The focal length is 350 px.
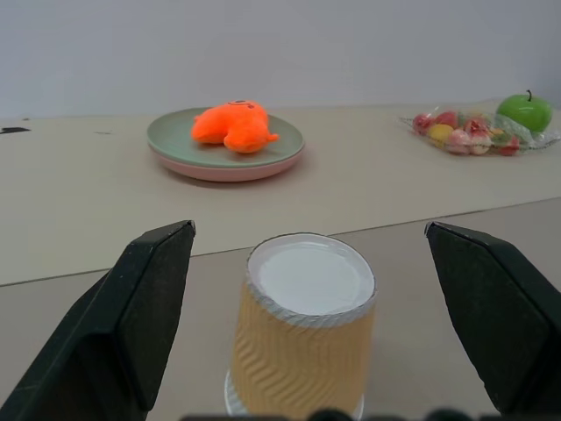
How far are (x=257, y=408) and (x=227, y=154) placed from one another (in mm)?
306

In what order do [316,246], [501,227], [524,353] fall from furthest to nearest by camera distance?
[501,227] → [316,246] → [524,353]

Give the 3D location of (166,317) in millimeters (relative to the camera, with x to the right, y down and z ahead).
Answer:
(-26, 24, 78)

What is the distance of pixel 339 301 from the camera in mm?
127

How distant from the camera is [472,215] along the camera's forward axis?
35.2cm

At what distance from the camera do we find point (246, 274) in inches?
5.49

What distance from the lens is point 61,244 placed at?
0.269 meters

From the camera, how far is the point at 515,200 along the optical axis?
1.265 ft

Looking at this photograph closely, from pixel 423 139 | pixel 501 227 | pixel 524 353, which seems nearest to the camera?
pixel 524 353

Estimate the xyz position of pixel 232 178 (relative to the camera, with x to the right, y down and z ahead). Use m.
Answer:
(-0.050, -0.035, 0.357)

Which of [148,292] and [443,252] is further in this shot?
[443,252]

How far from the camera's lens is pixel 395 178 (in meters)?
0.418

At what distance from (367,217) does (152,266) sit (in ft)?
0.933

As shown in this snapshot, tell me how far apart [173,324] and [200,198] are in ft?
0.889

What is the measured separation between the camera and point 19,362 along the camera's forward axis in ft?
0.605

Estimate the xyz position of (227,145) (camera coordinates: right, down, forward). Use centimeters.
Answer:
(-6.1, -7.6, 39.2)

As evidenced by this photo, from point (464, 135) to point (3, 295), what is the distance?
0.543 meters

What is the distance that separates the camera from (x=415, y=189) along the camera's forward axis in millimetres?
395

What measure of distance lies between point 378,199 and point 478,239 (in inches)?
11.61

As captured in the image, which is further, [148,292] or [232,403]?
[232,403]

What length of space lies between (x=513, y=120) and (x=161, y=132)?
0.513 metres

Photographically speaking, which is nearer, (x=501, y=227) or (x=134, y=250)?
(x=134, y=250)

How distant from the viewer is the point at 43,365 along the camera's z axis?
5.5 centimetres
